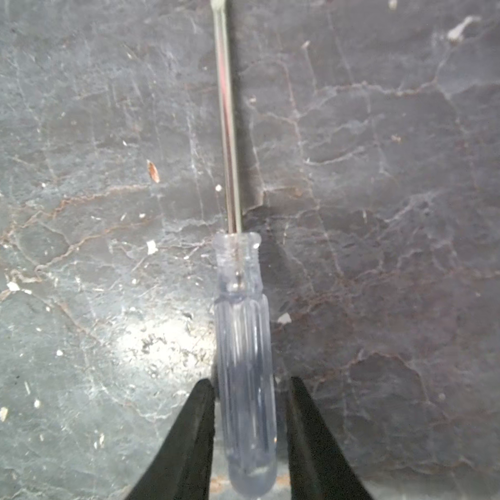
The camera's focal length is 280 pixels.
**Question:** Is the screwdriver less than 1 cm from the gripper's fingertips? (Y/N)
**Answer:** N

